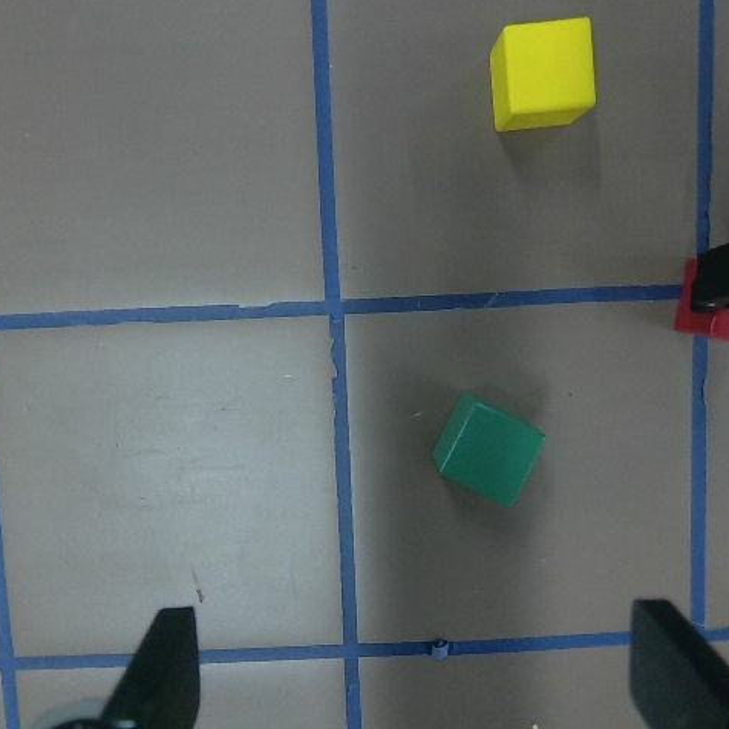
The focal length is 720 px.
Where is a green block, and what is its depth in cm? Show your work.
Location: (487, 452)
Edge pixels: (469, 487), (506, 412)
Size in pixels = sqrt((506 - 469)**2 + (487 - 412)**2) = 84 px
Actual size ~ 5.4 cm
Depth = focal length * actual size / size in pixels = 720 * 5.4 / 84 = 46.3 cm
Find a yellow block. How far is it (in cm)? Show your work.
Location: (541, 62)
Edge pixels: (537, 23), (548, 125)
Size in pixels = sqrt((548 - 537)**2 + (125 - 23)**2) = 103 px
Actual size ~ 5.8 cm
Depth = focal length * actual size / size in pixels = 720 * 5.8 / 103 = 40.5 cm
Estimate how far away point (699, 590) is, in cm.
50.7
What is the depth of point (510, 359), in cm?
48.1
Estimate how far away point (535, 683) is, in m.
0.522
